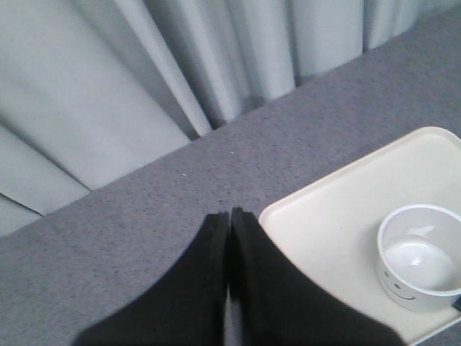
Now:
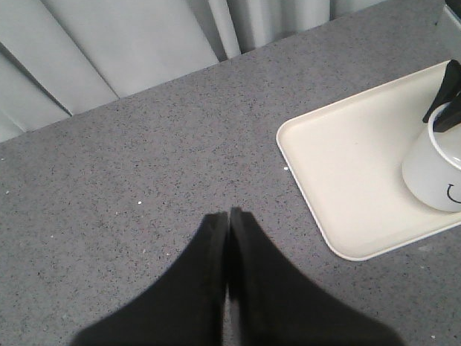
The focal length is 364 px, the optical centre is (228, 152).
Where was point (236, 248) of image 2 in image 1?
on the gripper
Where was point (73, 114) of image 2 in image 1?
[45, 214]
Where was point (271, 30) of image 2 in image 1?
[239, 103]
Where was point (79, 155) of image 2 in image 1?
[54, 264]
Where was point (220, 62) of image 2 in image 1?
[191, 141]
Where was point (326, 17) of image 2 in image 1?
[292, 83]
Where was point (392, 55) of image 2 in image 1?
[362, 124]
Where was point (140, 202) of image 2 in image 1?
hidden
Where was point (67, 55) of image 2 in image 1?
[30, 166]
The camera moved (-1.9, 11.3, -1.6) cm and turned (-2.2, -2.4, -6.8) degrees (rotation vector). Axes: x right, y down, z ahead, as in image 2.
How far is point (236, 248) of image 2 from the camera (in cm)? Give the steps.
Same point in image 1: it moves with the camera, so can't triangulate
Depth by eye ≈ 9.7 cm
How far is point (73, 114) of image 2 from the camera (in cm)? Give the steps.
Same point in image 1: (45, 214)
Lens distortion: small
Corrected for the turn = (45, 214) rotated by (2.2, 2.4, 6.8) degrees = (59, 178)
Parallax in y = 178 - 114 = 64 px
Pixels from centre = 178 - 152 = 26 px
Depth = (focal length * move down - pixels from centre * move ahead) / parallax = (364 * 11.3 - 26 * (-1.6)) / 64 = (4113.2 - (-41.6)) / 64 = 4154.8 / 64 = 64.9 cm
